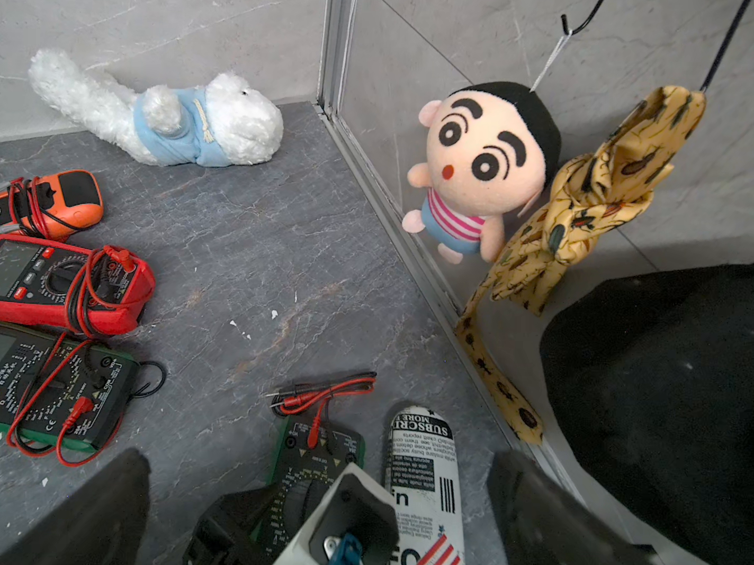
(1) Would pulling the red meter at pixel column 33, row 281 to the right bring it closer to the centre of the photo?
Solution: Yes
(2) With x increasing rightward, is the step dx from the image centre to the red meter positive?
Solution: No
